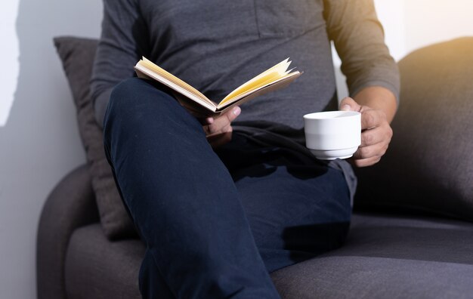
[request] The dark gray pillow at (94,135) is it farther from camera than the white ceramic cup?
[reply] yep
[request] quick check: the open book at (228,101) or the surface at (406,29) closer to cam?
[reply] the open book at (228,101)
[request] Which is the more distant of the surface at (369,142) and the surface at (249,60)?
[reply] the surface at (249,60)
[request] What's the straight distance from the dark gray pillow at (94,135) over to the white ceramic cup at (332,134) (metres)?
[reply] about 0.68 m
